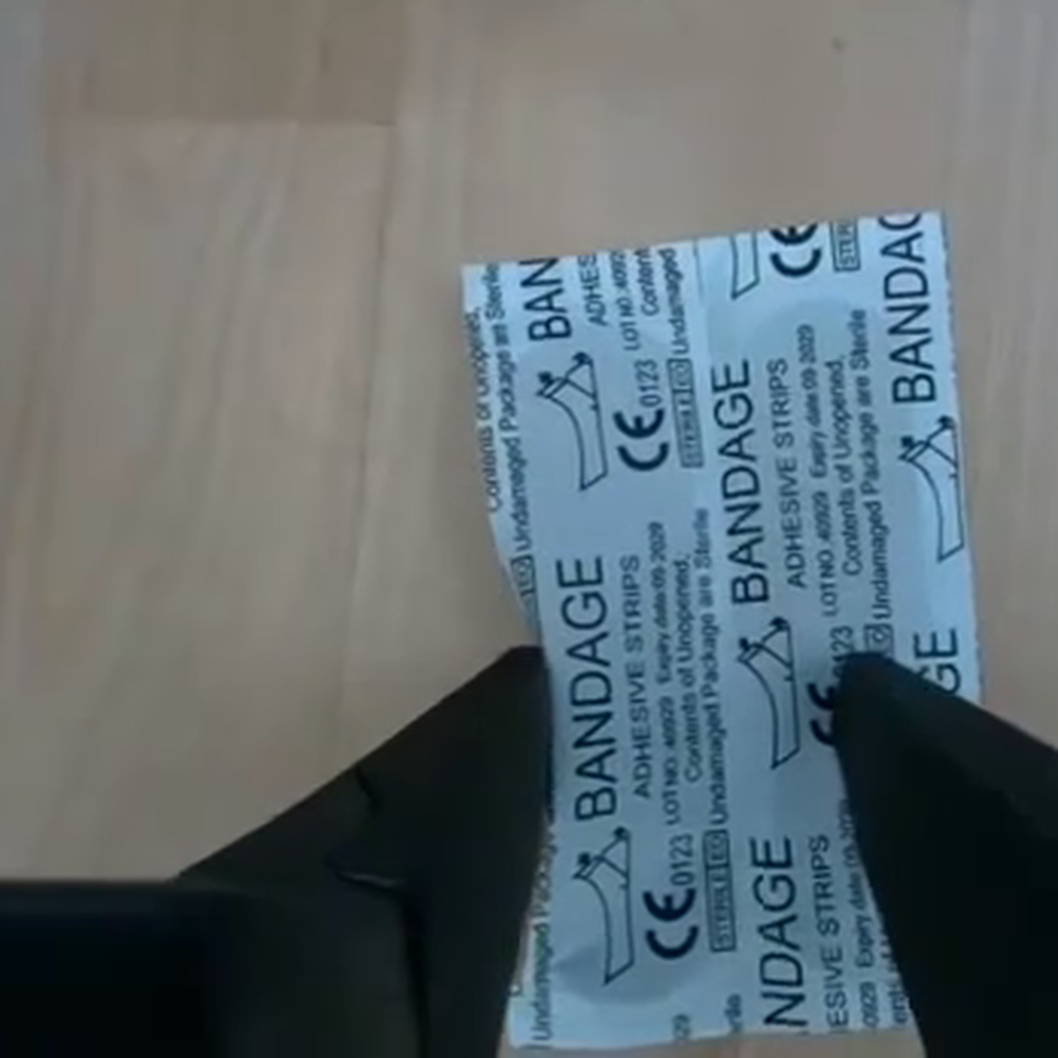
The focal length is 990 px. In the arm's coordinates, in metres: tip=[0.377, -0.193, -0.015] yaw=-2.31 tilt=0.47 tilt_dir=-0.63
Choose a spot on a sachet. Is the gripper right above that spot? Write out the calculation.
Sachet: at (776, 421)
Spot straight below the gripper: (692, 692)
Error right in the image ≈ 0.008 m
Error up in the image ≈ 0.027 m
Image right, in the arm's axes = (cos(yaw), sin(yaw)) = (cos(-2.31), sin(-2.31)) = (-0.674, -0.739)
Image up, in the arm's axes = (-sin(yaw), cos(yaw)) = (0.739, -0.674)
Move = error right × image right + error up × image up = 0.008 × (-0.674, -0.739) + 0.027 × (0.739, -0.674) = (0.015, -0.024) m
New position = tip + move = (0.377, -0.193) + (0.015, -0.024) = (0.392, -0.217) m
Length of the move = √(0.015² + (-0.024)²) = 0.028 m
Lined up (within 0.02 m)? 0.028 ≥ 0.02, so no
